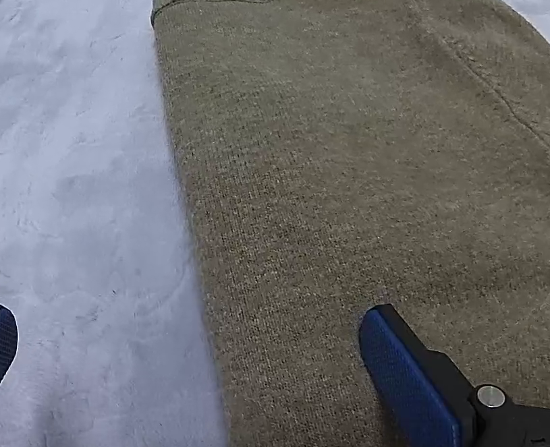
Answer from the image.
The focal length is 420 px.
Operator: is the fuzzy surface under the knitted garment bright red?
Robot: no, it's a pale bluish white
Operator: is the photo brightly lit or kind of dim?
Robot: kind of dim
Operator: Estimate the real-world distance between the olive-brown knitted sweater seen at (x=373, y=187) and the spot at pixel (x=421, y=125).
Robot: ~4.3 centimetres
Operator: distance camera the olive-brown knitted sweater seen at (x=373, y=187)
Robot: ~14.2 centimetres
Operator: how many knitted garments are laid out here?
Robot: there's just one knitted garment.
